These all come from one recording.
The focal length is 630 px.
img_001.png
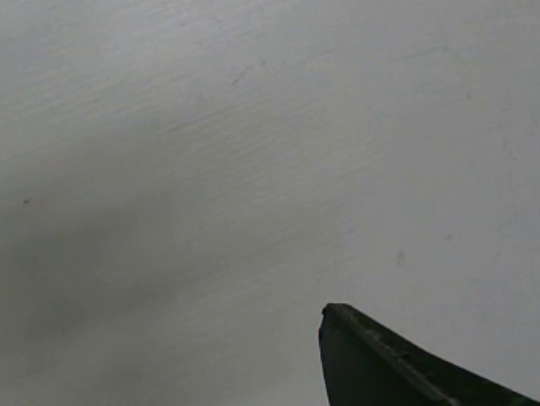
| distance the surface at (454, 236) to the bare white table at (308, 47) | 11.7cm |
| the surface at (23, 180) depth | 24.3cm |
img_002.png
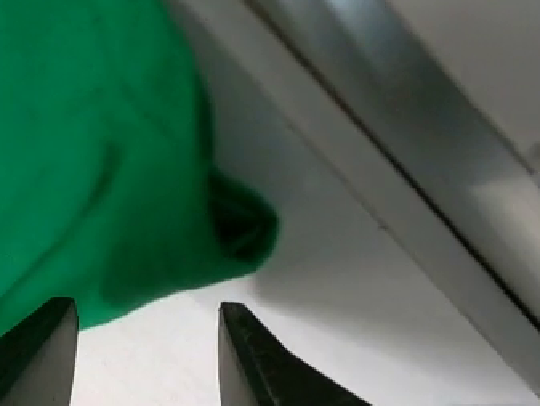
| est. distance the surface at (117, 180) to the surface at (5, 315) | 8.4cm |
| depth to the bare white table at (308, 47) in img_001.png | 26.6cm |
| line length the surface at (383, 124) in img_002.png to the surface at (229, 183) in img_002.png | 3.5cm |
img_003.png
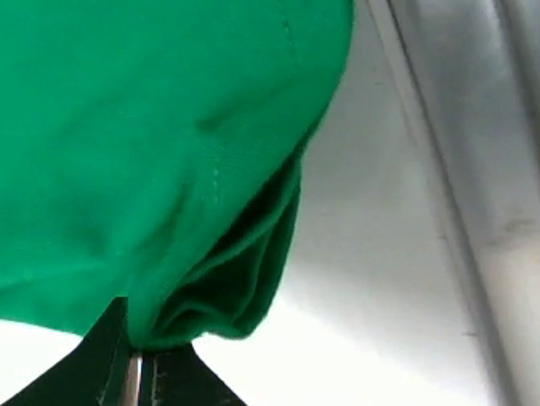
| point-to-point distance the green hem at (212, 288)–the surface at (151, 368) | 4.4cm |
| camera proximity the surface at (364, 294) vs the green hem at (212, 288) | The green hem at (212, 288) |
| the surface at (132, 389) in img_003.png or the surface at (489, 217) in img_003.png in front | The surface at (132, 389) in img_003.png |
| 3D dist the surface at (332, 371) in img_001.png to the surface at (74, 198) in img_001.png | 15.0cm |
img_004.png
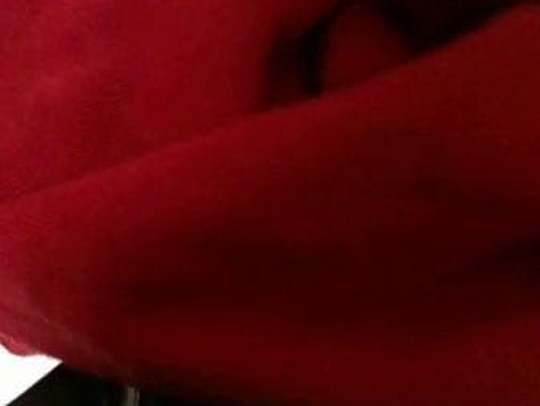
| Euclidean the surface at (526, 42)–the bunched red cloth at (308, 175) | 2.8cm |
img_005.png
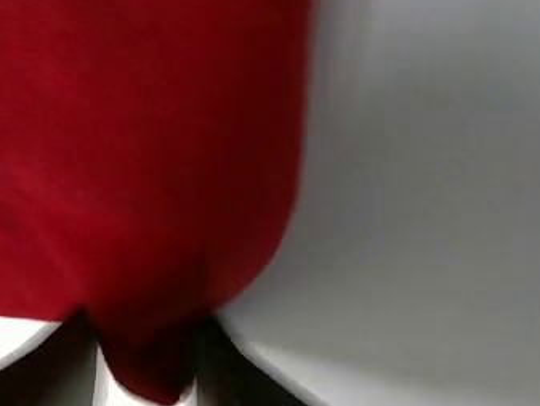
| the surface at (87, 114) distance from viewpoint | 10.0cm |
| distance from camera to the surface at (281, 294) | 13.4cm |
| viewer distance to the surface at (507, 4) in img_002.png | 9.3cm |
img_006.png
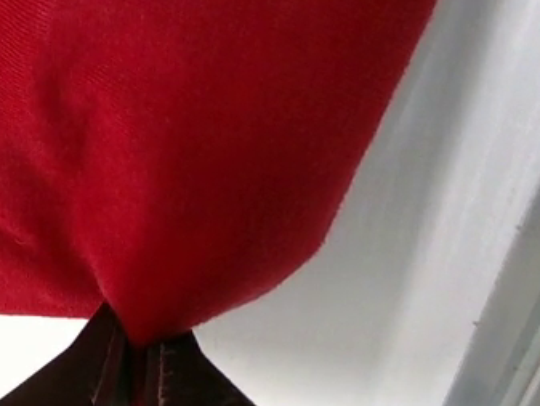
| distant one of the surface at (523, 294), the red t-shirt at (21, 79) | The surface at (523, 294) |
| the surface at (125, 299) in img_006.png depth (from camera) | 12.9cm |
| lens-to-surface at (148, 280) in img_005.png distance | 12.0cm |
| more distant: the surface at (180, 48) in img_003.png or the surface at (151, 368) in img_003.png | The surface at (180, 48) in img_003.png |
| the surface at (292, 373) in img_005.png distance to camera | 14.8cm |
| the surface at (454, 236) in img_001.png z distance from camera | 31.4cm |
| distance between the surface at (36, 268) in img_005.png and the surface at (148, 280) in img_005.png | 2.9cm |
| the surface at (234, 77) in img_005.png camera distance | 9.4cm |
